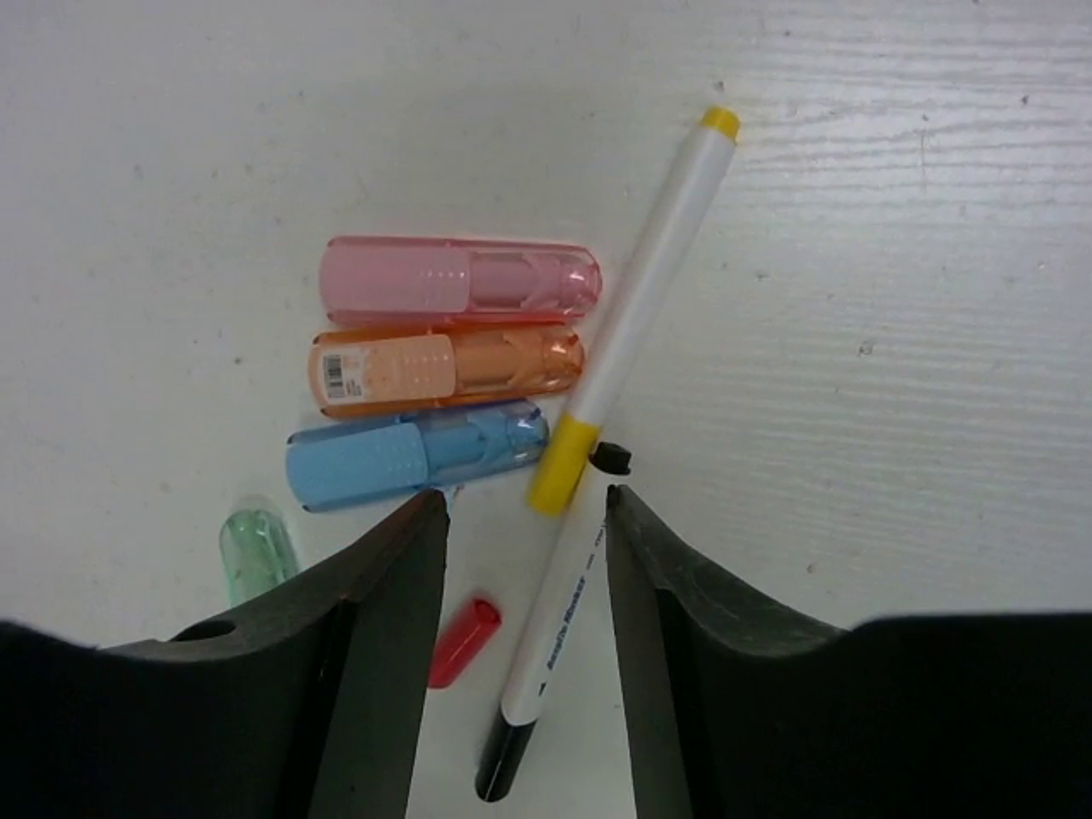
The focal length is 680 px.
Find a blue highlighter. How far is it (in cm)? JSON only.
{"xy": [362, 461], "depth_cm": 20.8}
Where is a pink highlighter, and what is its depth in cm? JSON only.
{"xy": [372, 277], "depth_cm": 19.9}
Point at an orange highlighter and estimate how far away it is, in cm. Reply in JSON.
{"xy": [372, 371], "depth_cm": 20.3}
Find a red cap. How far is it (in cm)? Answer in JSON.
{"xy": [475, 623], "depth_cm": 21.3}
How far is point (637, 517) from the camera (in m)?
0.12
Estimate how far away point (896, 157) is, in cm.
17.4
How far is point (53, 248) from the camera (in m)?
0.24
